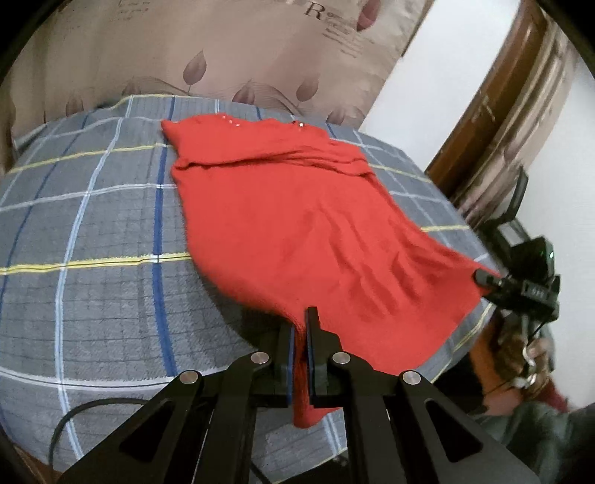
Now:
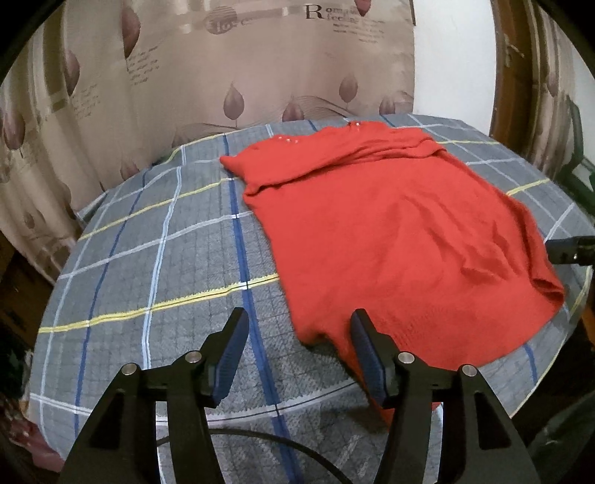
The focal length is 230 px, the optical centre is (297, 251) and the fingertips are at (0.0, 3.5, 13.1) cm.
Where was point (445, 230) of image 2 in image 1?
[348, 249]
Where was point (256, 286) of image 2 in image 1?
[166, 261]
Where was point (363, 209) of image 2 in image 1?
[280, 210]
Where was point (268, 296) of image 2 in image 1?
[176, 274]
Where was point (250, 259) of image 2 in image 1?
[165, 234]
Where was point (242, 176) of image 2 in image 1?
[176, 146]
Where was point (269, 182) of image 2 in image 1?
[200, 161]
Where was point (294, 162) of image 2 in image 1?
[229, 146]
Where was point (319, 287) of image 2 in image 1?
[223, 275]
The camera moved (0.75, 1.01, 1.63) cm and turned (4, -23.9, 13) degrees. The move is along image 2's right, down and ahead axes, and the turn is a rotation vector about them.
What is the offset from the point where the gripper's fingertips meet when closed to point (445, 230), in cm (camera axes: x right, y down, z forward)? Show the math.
In image 1: (348, 249)
Lens distortion: too large to triangulate
Estimated depth ≈ 21.0 cm
Right of the camera ≈ 15.9 cm
Down from the camera ≈ -2.3 cm
Offset = (right, down, depth) − fingertips = (15.9, -2.3, 21.0) − (0.0, 3.5, 13.1) = (15.9, -5.8, 7.9) cm
Would closing now pinch that exact spot? no
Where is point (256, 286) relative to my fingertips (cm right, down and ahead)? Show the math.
In image 1: (166, 261)
Lens distortion: too large to triangulate
Estimated depth ≈ 19.8 cm
Right of the camera ≈ -3.7 cm
Down from the camera ≈ 3.1 cm
Offset = (right, down, depth) − fingertips = (-3.7, 3.1, 19.8) − (0.0, 3.5, 13.1) = (-3.7, -0.4, 6.7) cm
Would closing now pinch that exact spot? no
